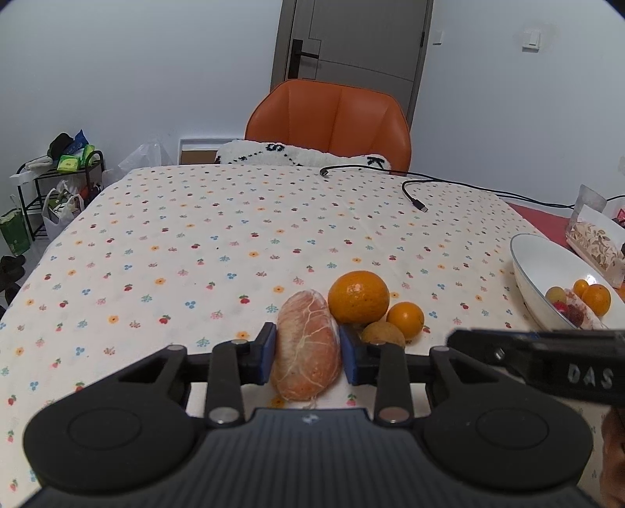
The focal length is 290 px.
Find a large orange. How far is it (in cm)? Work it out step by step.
Position in the image: (359, 297)
Opposite edges: (327, 297), (389, 297)
Span in the image = 389 - 327 = 62 px
True span ≈ 3.6 cm
Depth = focal length · true span / span in the image = 290 · 3.6 / 62 = 16.8 cm
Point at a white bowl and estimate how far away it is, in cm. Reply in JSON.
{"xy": [543, 265], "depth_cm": 27.0}
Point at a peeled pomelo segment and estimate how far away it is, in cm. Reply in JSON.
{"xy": [307, 362], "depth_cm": 12.9}
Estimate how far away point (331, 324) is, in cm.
15.1
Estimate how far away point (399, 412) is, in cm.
6.0
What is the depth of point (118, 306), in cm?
16.6
